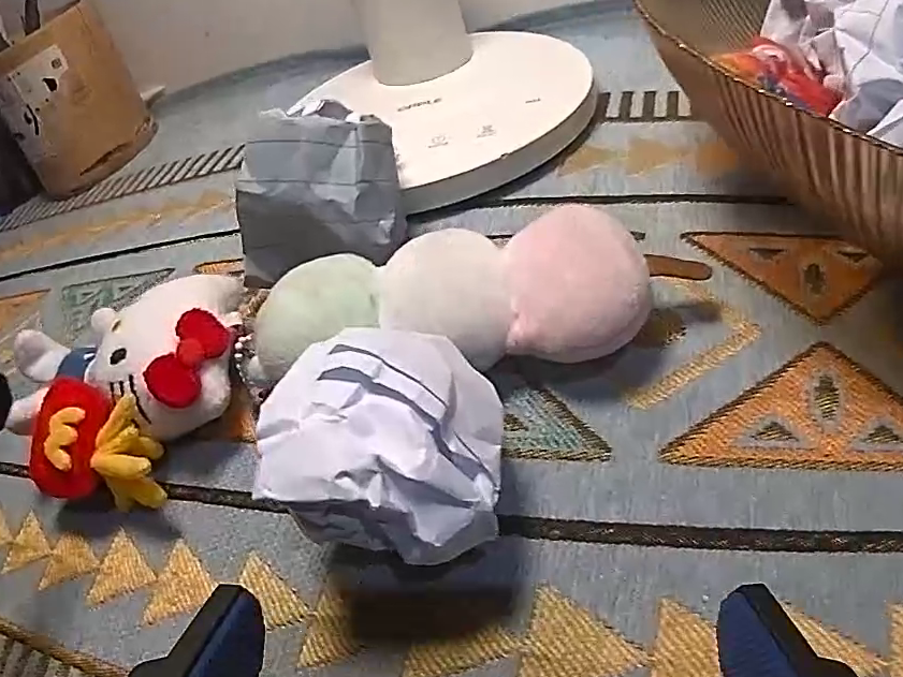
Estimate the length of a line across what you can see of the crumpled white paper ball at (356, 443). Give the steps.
Physical size: about 5.0 cm
Opposite edges: (257, 437), (501, 454)
Apparent size = sqrt((501 - 257)^2 + (454 - 437)^2) = 245 px
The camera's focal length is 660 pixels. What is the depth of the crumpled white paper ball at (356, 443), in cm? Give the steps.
Distance = focal length * physical size / apparent size = 660 * 5.0 / 245 = 13.5 cm
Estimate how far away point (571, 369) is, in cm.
18.3
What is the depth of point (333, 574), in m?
0.16
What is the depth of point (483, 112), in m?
0.26
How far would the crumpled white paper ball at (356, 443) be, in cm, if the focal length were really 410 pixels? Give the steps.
Distance = focal length * physical size / apparent size = 410 * 5.0 / 245 = 8.4 cm
